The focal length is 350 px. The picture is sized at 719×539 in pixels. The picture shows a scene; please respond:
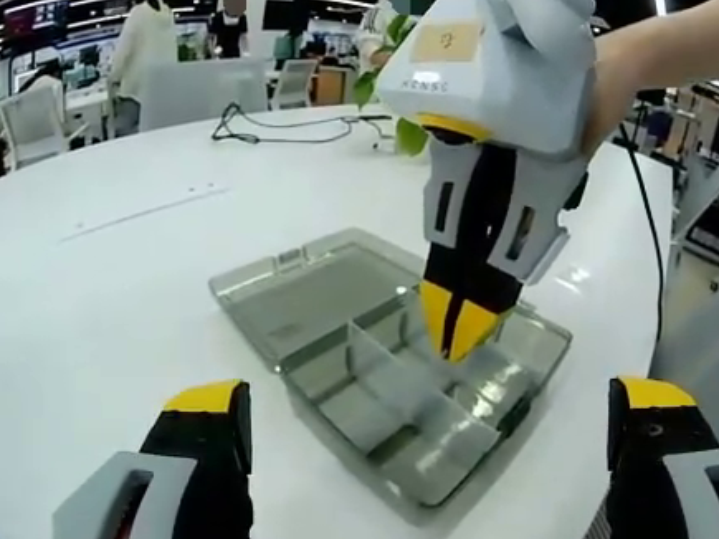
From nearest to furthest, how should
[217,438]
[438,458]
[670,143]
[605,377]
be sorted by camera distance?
[217,438] < [438,458] < [605,377] < [670,143]

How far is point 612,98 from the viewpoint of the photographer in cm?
11.8

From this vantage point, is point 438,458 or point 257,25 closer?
point 438,458

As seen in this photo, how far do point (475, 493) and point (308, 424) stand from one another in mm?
110

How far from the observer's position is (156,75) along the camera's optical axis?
0.85 metres

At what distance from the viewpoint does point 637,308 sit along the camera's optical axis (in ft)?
0.98

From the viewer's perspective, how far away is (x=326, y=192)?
0.52 metres

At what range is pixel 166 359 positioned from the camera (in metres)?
0.24

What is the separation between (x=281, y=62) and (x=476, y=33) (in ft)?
12.51

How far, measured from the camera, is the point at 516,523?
0.14m

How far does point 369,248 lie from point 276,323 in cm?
13.0

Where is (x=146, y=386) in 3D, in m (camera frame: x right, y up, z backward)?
(-0.162, -0.089, -0.215)

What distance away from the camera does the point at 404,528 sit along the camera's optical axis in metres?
0.15

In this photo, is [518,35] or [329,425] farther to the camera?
[329,425]

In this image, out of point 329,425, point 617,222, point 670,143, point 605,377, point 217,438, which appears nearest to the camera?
point 217,438

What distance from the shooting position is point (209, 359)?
0.804 feet

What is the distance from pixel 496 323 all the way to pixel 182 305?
26.4 cm

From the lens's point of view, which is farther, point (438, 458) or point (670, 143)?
point (670, 143)

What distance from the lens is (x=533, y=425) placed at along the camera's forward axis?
202mm

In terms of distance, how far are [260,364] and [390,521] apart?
0.14 m

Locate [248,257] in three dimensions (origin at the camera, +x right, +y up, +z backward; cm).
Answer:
(-12.0, 1.1, -36.2)

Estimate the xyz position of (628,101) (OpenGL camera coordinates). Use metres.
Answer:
(0.135, 0.085, -0.123)

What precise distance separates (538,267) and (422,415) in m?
0.12
